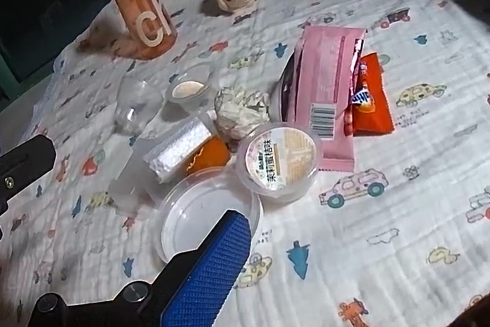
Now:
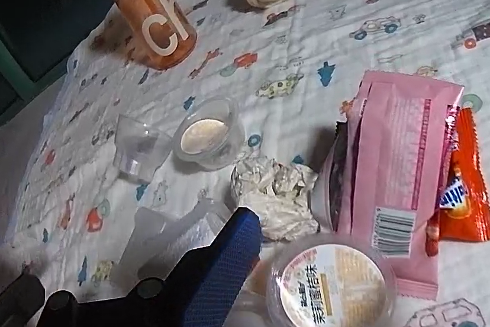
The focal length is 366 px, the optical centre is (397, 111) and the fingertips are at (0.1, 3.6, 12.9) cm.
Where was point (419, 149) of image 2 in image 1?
[337, 64]
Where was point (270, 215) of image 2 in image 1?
[241, 116]
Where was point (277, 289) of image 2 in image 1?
[244, 162]
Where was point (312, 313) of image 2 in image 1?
[267, 174]
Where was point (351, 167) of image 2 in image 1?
[296, 81]
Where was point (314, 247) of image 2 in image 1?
[270, 130]
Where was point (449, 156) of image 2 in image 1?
[358, 71]
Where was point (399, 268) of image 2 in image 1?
[326, 149]
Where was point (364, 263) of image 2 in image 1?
[302, 136]
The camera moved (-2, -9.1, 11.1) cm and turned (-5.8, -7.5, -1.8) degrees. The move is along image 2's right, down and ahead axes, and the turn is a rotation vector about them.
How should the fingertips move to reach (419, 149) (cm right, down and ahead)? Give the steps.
Match in image 1: (337, 64)
Lens distortion: small
Corrected for the turn = (337, 64) rotated by (5.8, 7.5, 1.8) degrees = (387, 25)
Disparity in y = 25 - 149 = -124 px
Pixels from centre = 25 - 111 = -86 px
Depth = (focal length · move down - pixels from centre · move ahead) / disparity = (366 · (-9.1) - (-86) · 11.1) / (-124) = (-3330.6 - (-954.6)) / (-124) = -2376 / (-124) = 19.2 cm
Right of the camera = (x - centre x) · depth / focal length = (419 - 397) · 19.2 / 366 = 1.2 cm
Down from the camera = (y - centre y) · depth / focal length = (149 - 111) · 19.2 / 366 = 2.0 cm
Offset = (right, down, depth) - fingertips = (1.2, 2.0, 19.2) - (0.1, 3.6, 12.9) = (1.1, -1.6, 6.3) cm
Would closing now pinch that exact spot? no
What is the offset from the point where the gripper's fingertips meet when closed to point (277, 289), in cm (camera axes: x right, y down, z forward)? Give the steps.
Match in image 1: (244, 162)
Lens distortion: too large to triangulate
Depth ≈ 17.2 cm
Right of the camera ≈ -6.4 cm
Down from the camera ≈ 9.6 cm
Offset = (right, down, depth) - fingertips = (-6.4, 9.6, 17.2) - (0.1, 3.6, 12.9) = (-6.5, 6.0, 4.3) cm
Would closing now pinch that exact spot? no
